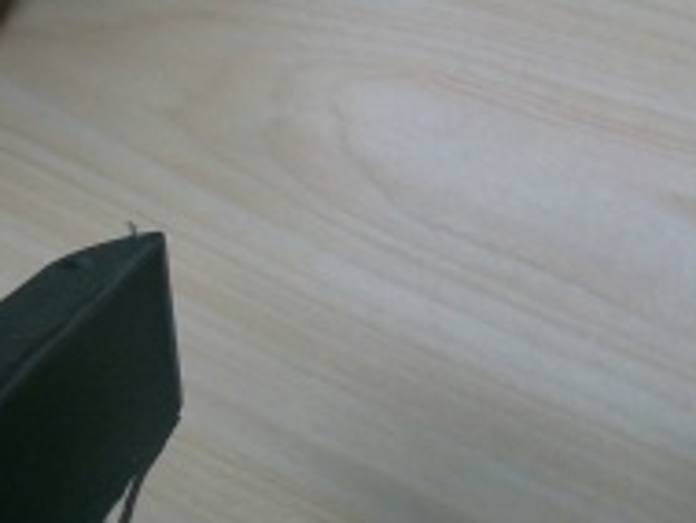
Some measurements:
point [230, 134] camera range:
16.4 cm
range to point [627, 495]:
11.8 cm
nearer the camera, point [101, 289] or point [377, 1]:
Point [101, 289]
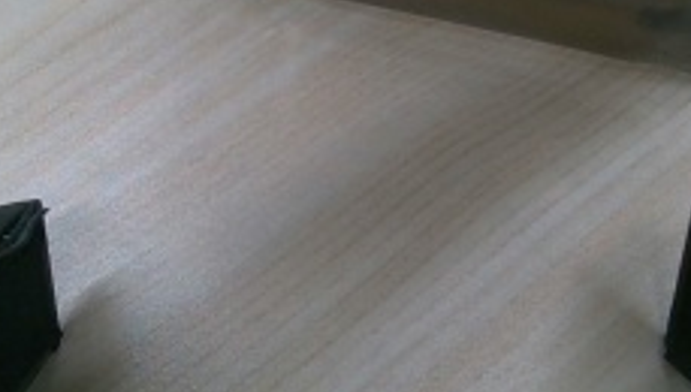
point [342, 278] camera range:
10.5 cm
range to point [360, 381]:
9.8 cm
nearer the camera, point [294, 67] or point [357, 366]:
Point [357, 366]
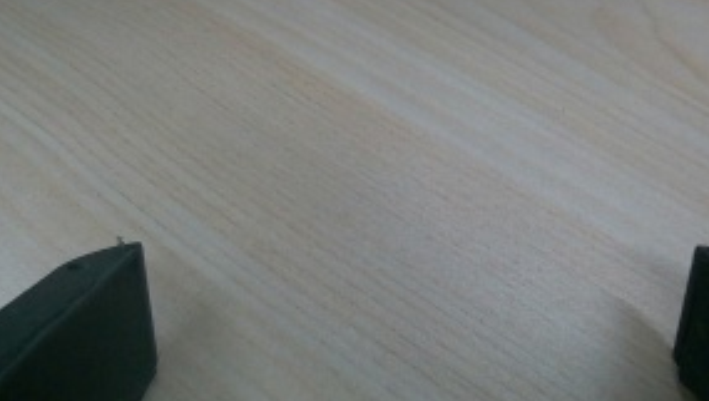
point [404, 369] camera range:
9.6 cm
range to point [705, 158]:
11.6 cm
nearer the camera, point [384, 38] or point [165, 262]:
Point [165, 262]
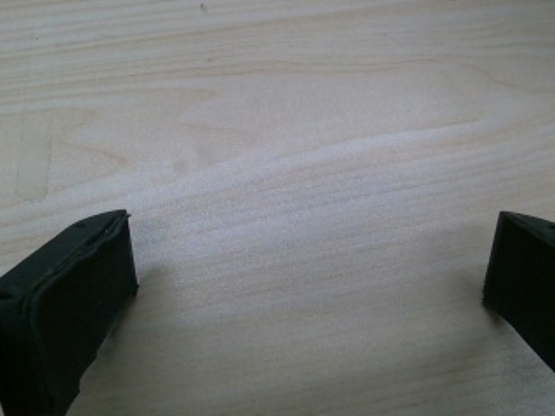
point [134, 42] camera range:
14.0 cm
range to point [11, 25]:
14.4 cm
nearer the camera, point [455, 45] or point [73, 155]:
Point [73, 155]
